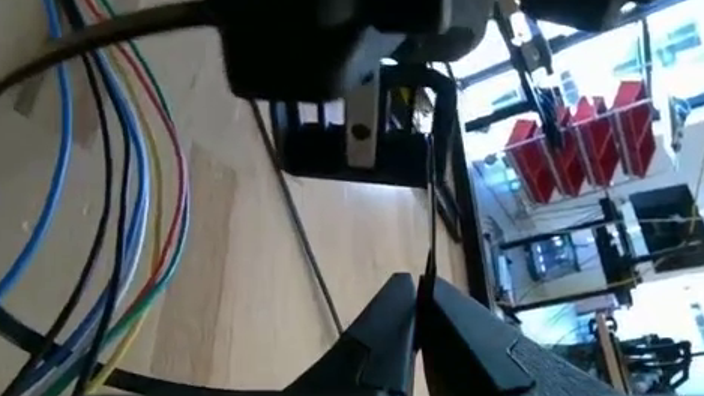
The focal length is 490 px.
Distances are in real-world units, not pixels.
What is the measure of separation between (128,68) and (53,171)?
0.208 ft

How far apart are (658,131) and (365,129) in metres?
3.99

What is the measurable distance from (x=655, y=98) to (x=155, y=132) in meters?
3.99

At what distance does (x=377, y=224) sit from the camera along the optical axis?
387 millimetres

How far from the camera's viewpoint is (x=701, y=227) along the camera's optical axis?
271.9 centimetres

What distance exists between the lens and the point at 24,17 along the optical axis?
0.589ft

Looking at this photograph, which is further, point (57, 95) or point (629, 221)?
point (629, 221)

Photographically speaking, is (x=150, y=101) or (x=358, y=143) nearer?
(x=358, y=143)

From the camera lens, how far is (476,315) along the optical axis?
7.9 centimetres

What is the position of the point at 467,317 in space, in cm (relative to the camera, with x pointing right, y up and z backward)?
(1.9, -2.0, -7.8)

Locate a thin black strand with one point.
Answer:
[430, 198]

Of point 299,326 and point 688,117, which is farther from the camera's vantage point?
point 688,117

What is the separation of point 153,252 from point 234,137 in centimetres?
8.7

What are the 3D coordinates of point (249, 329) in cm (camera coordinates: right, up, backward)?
(-4.8, -6.2, -22.9)

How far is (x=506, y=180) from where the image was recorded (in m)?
3.63

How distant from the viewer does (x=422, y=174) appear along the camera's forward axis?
0.15 m

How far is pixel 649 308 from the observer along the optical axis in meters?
3.45

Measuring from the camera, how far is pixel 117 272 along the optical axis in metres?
0.17
